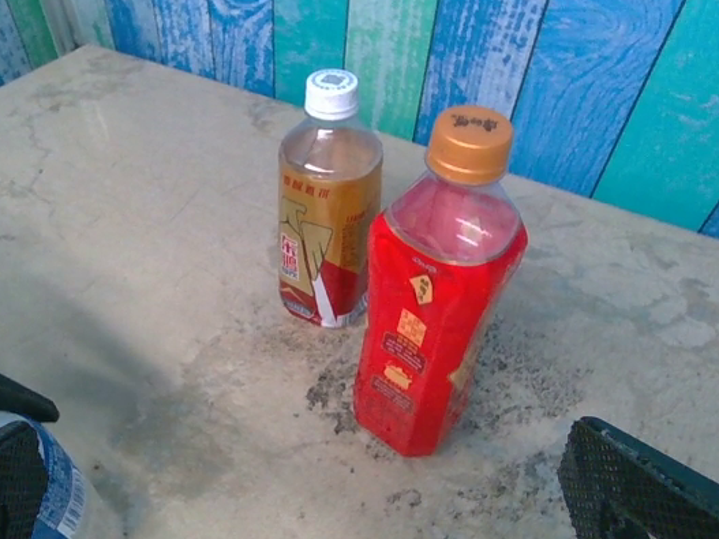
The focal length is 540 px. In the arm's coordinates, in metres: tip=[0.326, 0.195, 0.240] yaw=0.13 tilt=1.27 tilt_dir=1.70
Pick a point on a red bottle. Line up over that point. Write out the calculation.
Red bottle: pixel (437, 296)
Spot straight below the gripper: below the image
Offset right in the image ≈ 0.058 m
Offset up in the image ≈ 0.112 m
Image right, in the arm's axes = (cos(yaw), sin(yaw)) = (cos(0.13), sin(0.13)) = (0.992, 0.130)
Image up, in the arm's axes = (-sin(yaw), cos(yaw)) = (-0.130, 0.992)
Move = offset right × image right + offset up × image up = 0.058 × (0.992, 0.130) + 0.112 × (-0.130, 0.992) = (0.043, 0.119) m
New position = tip + move = (0.326, 0.195) + (0.043, 0.119) = (0.369, 0.314) m
Length of the move = √(0.043² + 0.119²) = 0.127 m
Lined up already (within 0.02 m)? 0.127 ≥ 0.02, so no
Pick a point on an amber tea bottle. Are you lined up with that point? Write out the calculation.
Amber tea bottle: pixel (328, 214)
Spot straight below the gripper: below the image
Offset right in the image ≈ 0.014 m
Offset up in the image ≈ 0.210 m
Image right, in the arm's axes = (cos(yaw), sin(yaw)) = (cos(0.13), sin(0.13)) = (0.992, 0.130)
Image up, in the arm's axes = (-sin(yaw), cos(yaw)) = (-0.130, 0.992)
Move = offset right × image right + offset up × image up = 0.014 × (0.992, 0.130) + 0.210 × (-0.130, 0.992) = (-0.013, 0.210) m
New position = tip + move = (0.326, 0.195) + (-0.013, 0.210) = (0.313, 0.405) m
Length of the move = √((-0.013)² + 0.210²) = 0.210 m
Lined up (within 0.02 m)? 0.210 ≥ 0.02, so no
